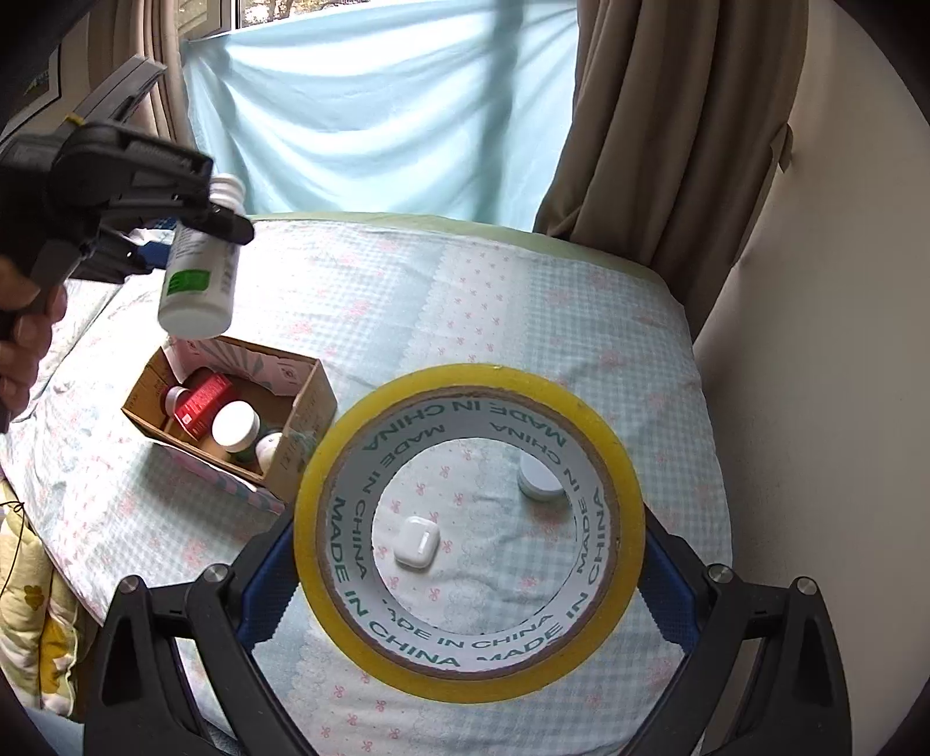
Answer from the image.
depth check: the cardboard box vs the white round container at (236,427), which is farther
the cardboard box

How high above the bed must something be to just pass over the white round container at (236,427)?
approximately 2 in

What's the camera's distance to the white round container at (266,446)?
approximately 15 in

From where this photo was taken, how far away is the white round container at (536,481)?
approximately 15 in

